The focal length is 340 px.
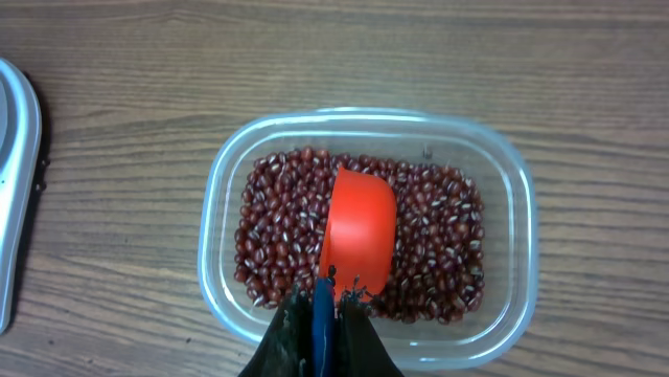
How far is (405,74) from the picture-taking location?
0.246 metres

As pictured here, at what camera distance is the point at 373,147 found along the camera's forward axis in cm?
18.8

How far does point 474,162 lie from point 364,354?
14.2 cm

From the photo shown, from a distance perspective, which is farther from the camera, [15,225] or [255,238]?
[15,225]

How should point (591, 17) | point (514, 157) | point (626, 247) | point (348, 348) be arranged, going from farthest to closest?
point (591, 17)
point (626, 247)
point (514, 157)
point (348, 348)

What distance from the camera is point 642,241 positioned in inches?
8.18

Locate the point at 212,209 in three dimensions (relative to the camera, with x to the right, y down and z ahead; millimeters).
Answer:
(-60, 12, 171)

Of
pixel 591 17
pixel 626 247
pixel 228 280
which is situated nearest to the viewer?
pixel 228 280

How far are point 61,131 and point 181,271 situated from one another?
6.33 inches

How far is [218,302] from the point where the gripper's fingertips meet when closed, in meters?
0.089

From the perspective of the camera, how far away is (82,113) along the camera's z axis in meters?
0.278

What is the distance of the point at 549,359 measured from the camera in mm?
204

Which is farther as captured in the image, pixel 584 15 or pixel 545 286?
pixel 584 15

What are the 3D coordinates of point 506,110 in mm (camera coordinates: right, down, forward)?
(120, -52, 232)

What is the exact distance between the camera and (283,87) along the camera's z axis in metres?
0.257

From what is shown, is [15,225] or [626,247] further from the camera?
[15,225]

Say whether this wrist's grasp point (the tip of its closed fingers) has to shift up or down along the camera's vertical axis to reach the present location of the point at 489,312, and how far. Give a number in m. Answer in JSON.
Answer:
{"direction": "down", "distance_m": 0.025}

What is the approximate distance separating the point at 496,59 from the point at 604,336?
19.0cm

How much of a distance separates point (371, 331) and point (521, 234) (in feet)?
0.372

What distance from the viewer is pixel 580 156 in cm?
22.1

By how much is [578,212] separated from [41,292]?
387 millimetres

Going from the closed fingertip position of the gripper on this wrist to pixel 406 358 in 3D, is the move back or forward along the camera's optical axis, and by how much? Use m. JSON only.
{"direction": "forward", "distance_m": 0.058}

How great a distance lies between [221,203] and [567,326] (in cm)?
21.7

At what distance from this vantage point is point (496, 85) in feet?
0.774

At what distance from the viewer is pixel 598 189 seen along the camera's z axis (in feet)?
0.710

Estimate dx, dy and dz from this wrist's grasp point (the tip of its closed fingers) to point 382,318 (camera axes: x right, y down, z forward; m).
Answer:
(0.028, 0.039, 0.094)

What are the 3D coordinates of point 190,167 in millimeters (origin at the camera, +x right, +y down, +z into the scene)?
(-107, -15, 257)
